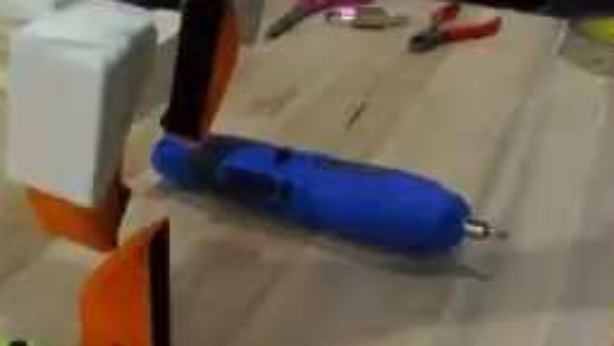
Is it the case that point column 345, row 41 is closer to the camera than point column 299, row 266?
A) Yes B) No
B)
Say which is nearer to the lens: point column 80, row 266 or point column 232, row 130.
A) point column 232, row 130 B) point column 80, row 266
B)
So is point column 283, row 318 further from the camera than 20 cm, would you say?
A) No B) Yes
B)
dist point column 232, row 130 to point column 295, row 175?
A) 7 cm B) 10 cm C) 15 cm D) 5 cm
C)
